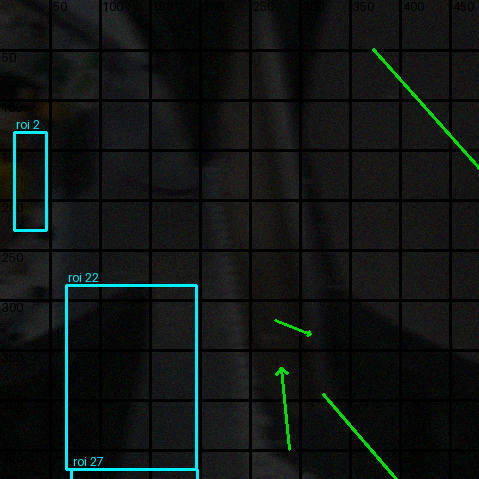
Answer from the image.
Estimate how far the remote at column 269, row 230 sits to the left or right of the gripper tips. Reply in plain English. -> Roughly 1 cm to the right for the remote at column 269, row 230.
